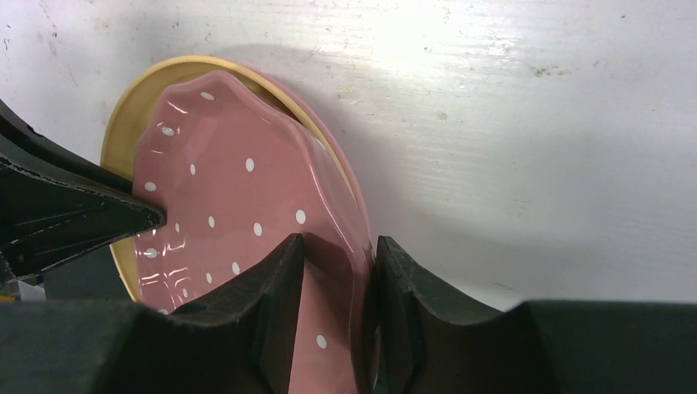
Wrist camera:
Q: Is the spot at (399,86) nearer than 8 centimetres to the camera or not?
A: Nope.
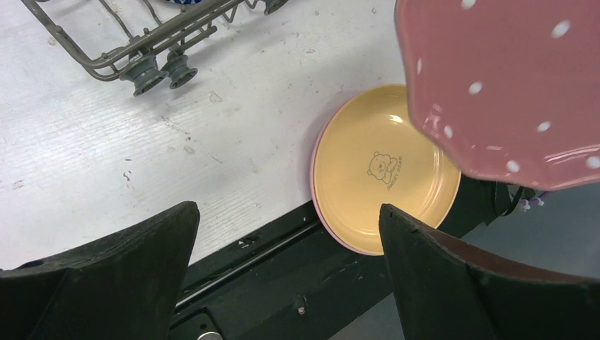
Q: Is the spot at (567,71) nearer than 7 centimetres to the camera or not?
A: Nope.
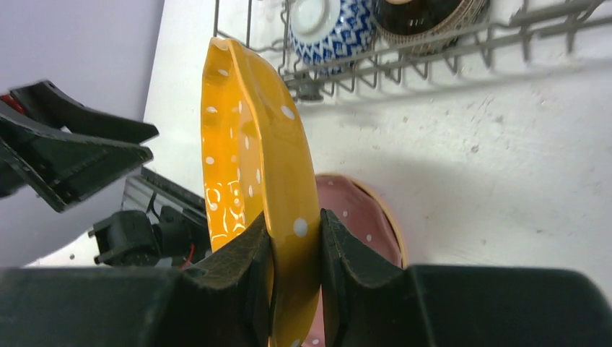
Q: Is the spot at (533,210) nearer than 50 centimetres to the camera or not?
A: Yep.
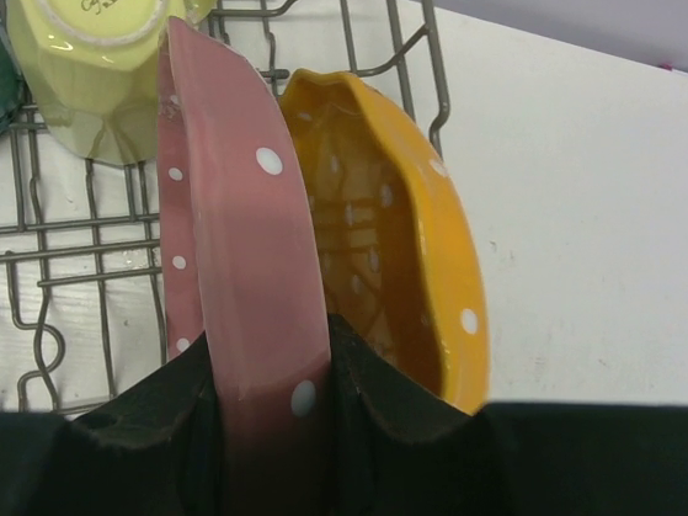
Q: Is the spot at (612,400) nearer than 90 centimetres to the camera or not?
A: Yep.
